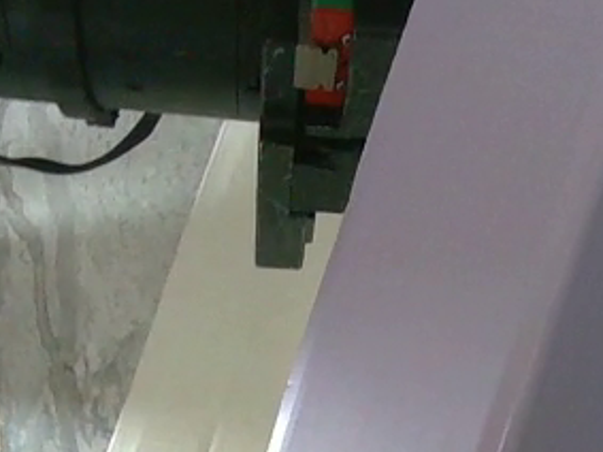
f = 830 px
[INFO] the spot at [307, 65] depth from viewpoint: 5.4 in
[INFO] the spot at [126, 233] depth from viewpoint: 13.6 in
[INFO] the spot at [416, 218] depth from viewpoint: 4.2 in
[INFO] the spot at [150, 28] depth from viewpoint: 6.3 in
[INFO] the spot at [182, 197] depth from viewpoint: 13.2 in
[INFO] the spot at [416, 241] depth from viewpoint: 4.2 in
